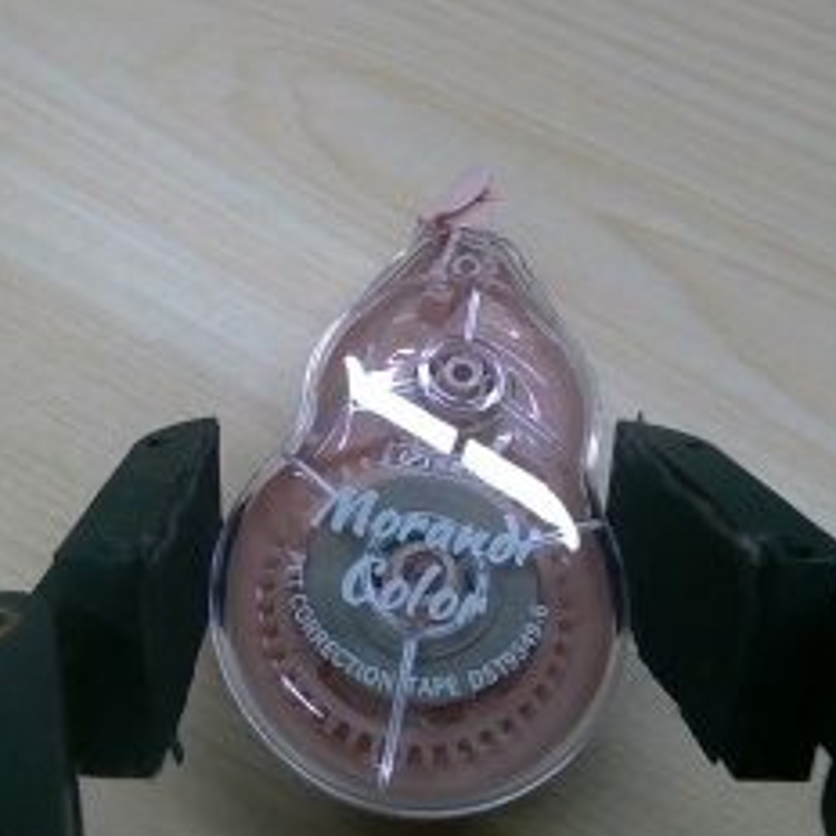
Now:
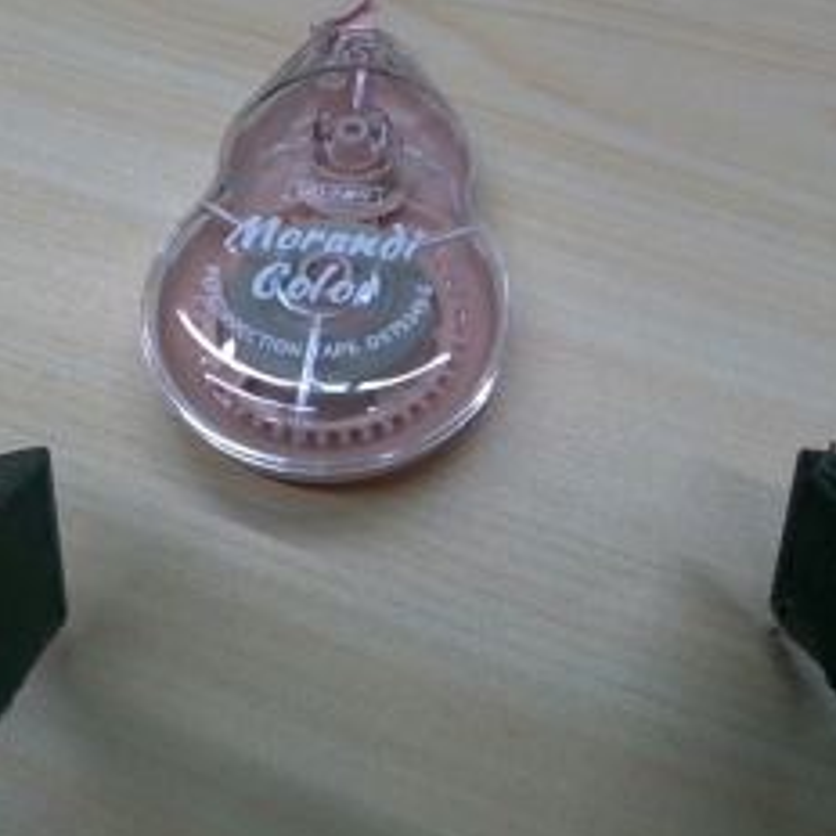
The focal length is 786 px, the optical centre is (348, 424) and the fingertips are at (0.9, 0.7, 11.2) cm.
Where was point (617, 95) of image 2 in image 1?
[824, 383]
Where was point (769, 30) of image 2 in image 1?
out of view
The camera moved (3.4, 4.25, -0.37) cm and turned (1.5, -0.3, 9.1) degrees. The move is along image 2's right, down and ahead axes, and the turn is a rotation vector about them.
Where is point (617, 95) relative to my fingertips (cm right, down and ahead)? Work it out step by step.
Same point in image 1: (824, 383)
Lens distortion: small
Corrected for the turn = (824, 383) rotated by (-1.5, 0.3, -9.1) degrees = (818, 328)
Parallax in y = 328 − 95 = 233 px
Pixels from centre = 328 − 424 = -96 px
Depth = (focal length × move down − pixels from centre × move ahead) ÷ parallax = (786 × 4.25 − (-96) × (-0.37)) ÷ 233 = (3340.5 − 35.52) ÷ 233 = 3304.98 ÷ 233 = 14.2 cm
Right of the camera = (x − centre x) × depth ÷ focal length = (617 − 348) × 14.2 ÷ 786 = 4.9 cm
Down from the camera = (y − centre y) × depth ÷ focal length = (95 − 424) × 14.2 ÷ 786 = -5.9 cm
From the fingertips = (right, down, depth) − fingertips = (4.9, -5.9, 14.2) − (0.9, 0.7, 11.2) = (4.0, -6.6, 3.0) cm
If I closed now, would that point be between the fingertips? no
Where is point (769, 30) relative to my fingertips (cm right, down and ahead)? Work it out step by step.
Same point in image 1: out of view, so can't triangulate
Depth ≈ 15.5 cm
Right of the camera ≈ 8.4 cm
Down from the camera ≈ -7.9 cm
From the fingertips = (right, down, depth) − fingertips = (8.4, -7.9, 15.5) − (0.9, 0.7, 11.2) = (7.5, -8.6, 4.3) cm
If I closed now, would that point be between the fingertips? no
